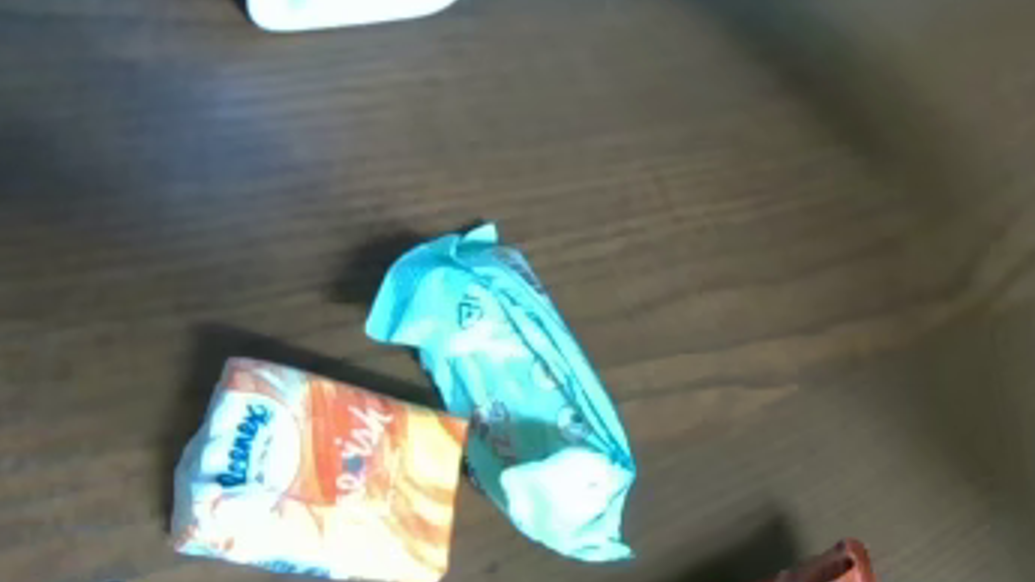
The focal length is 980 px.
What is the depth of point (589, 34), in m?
0.428
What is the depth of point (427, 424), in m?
0.292
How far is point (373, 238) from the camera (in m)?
0.341
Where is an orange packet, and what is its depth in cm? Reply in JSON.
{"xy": [316, 481], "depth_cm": 26.9}
